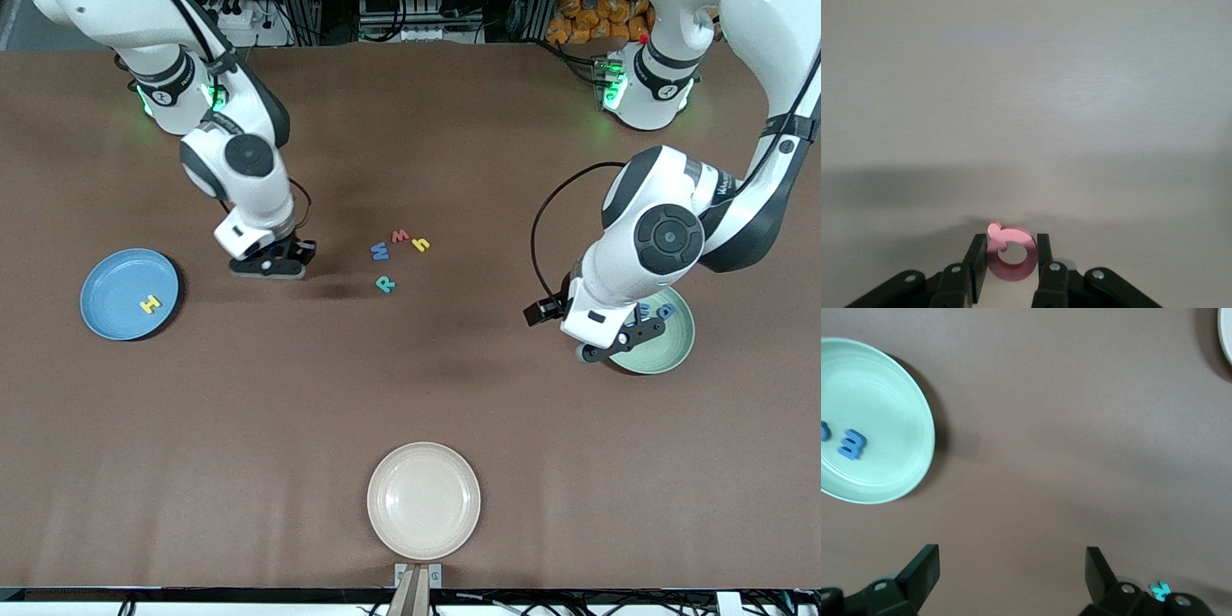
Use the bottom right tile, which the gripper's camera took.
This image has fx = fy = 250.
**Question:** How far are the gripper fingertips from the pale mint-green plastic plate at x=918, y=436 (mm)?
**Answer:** I'd put it at 224 mm.

